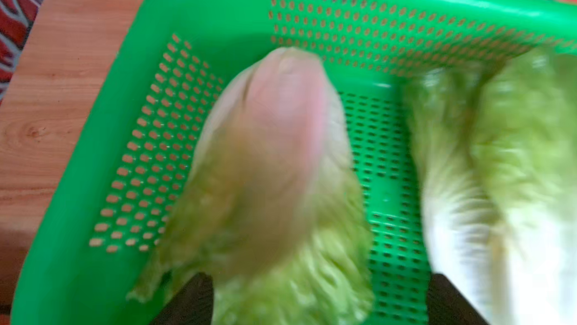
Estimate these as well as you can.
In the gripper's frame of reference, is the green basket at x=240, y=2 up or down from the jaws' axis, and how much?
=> up: 2.8in
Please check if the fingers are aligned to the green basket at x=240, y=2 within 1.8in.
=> no
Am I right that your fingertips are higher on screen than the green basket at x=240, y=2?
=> no
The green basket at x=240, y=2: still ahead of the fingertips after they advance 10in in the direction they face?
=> no
